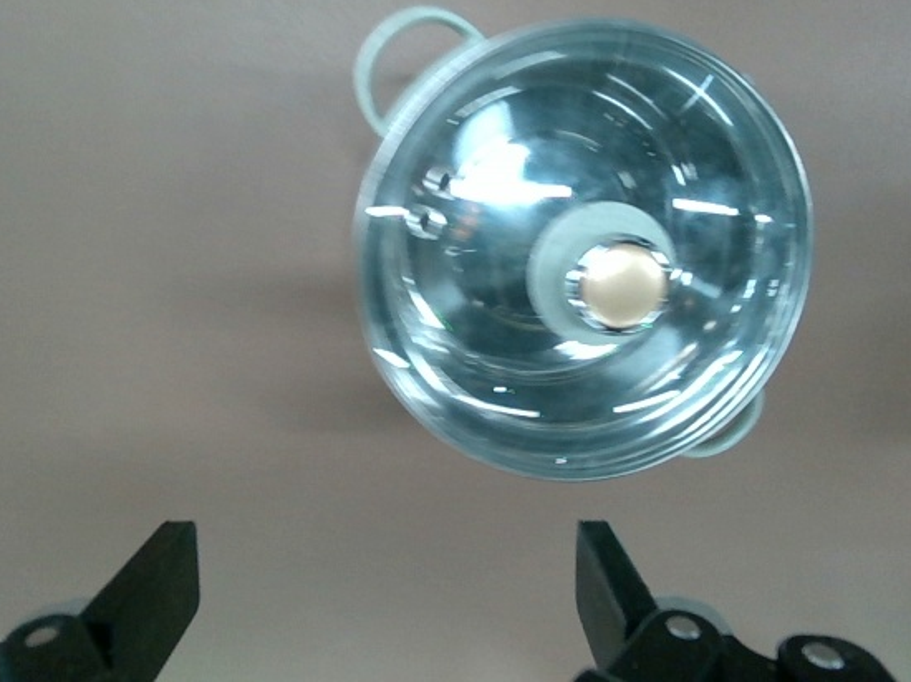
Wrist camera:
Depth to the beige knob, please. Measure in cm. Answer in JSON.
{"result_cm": 27.8}

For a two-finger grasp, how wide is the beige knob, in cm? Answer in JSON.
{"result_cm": 3.8}

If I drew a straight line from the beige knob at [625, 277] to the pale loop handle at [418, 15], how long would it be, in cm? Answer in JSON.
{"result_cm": 16.1}

